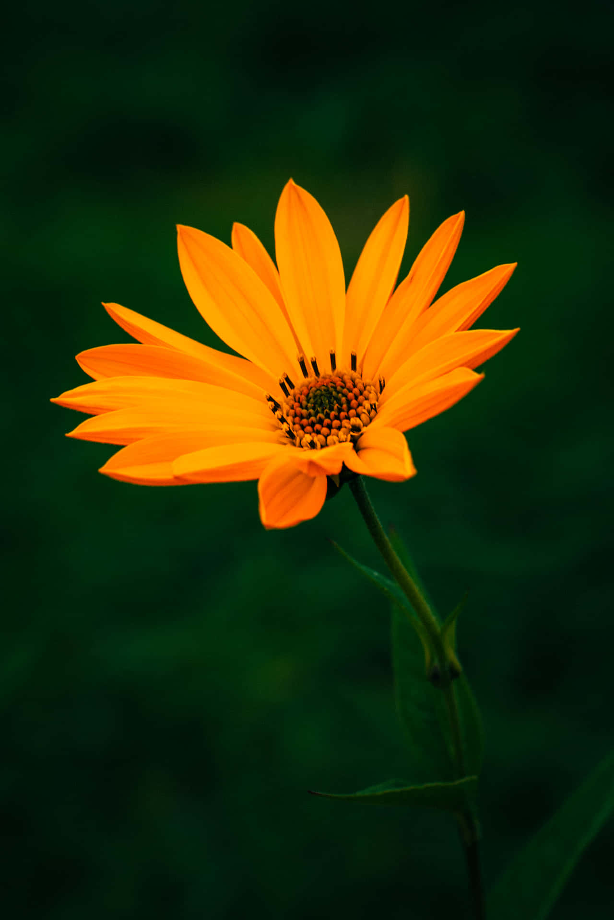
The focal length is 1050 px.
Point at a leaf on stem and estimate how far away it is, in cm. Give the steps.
Pixel: (414, 795)
Opposite edges: (311, 793), (475, 793)
Span in the image = 475 − 311 = 164 px
Actual span ≈ 2.4 cm
Distance = focal length × actual span ÷ span in the image = 1050 × 2.4 ÷ 164 = 15.4 cm
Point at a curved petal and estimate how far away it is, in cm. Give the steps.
Pixel: (161, 395)
Opposite edges: (51, 400), (266, 402)
Span in the image = √((266 − 51)² + (402 − 400)²) = 215 px
Actual span ≈ 3.3 cm
Distance = focal length × actual span ÷ span in the image = 1050 × 3.3 ÷ 215 = 16.1 cm
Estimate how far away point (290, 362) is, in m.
0.185
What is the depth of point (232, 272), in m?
0.171
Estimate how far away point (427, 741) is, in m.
0.171
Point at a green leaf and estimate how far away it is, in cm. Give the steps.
Pixel: (431, 712)
Opposite edges: (392, 611), (453, 778)
Span in the image = √((453 − 392)² + (778 − 611)²) = 178 px
Actual span ≈ 2.9 cm
Distance = focal length × actual span ÷ span in the image = 1050 × 2.9 ÷ 178 = 17.1 cm
